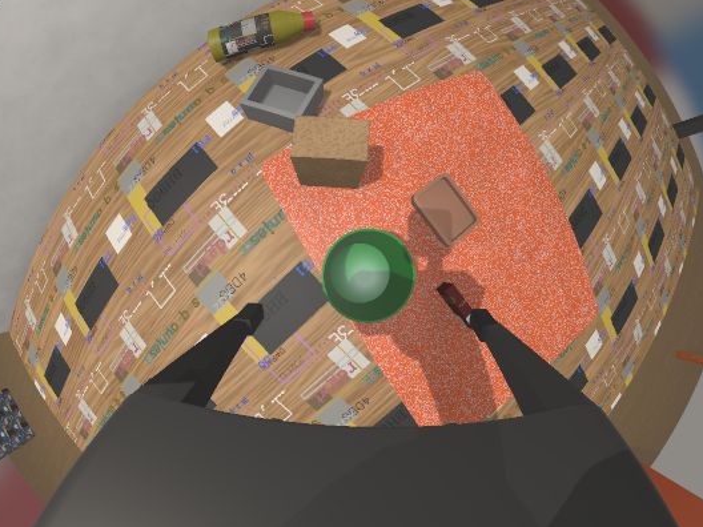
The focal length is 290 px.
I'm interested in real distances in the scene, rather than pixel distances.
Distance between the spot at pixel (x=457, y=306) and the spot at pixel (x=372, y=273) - 3.9 inches
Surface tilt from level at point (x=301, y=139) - 0°
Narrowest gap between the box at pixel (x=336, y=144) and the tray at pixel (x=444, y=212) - 2.4 inches
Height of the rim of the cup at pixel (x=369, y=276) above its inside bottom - 2.9 inches
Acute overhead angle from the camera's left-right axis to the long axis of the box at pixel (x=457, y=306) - 50°
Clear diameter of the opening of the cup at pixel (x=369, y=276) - 2.9 inches
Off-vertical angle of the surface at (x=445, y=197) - 90°
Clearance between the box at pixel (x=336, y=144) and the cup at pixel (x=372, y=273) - 2.1 inches
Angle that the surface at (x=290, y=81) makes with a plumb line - 2°
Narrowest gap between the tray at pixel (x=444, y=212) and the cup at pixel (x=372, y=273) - 2.4 inches
